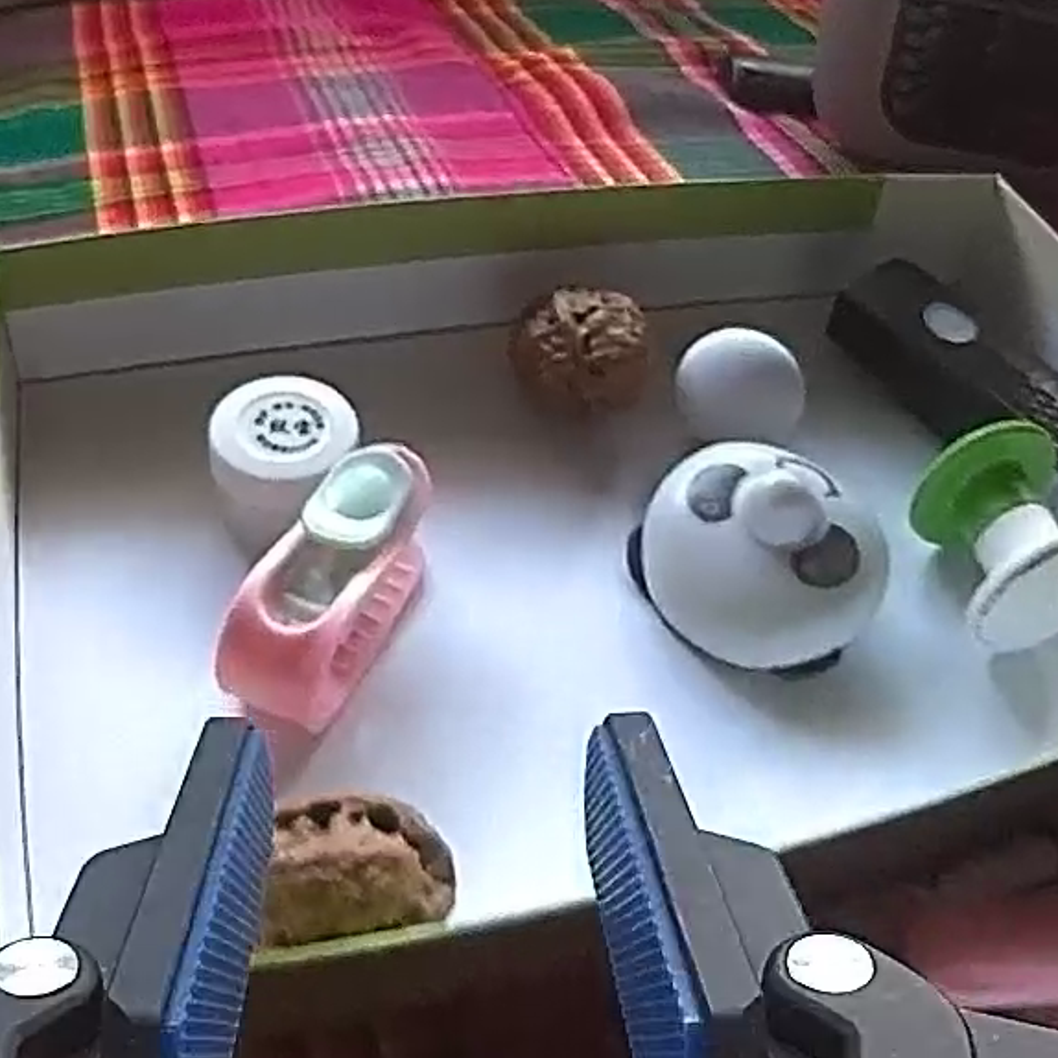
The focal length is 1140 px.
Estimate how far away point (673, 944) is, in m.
0.081
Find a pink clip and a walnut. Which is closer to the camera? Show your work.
Pink clip: pixel (317, 607), depth ≈ 17.8 cm
Walnut: pixel (585, 341), depth ≈ 21.8 cm
Compare the depths: 17.8 < 21.8
Answer: pink clip
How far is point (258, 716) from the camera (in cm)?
18.1
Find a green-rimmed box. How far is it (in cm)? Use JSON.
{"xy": [104, 566], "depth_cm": 20.0}
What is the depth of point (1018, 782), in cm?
14.2
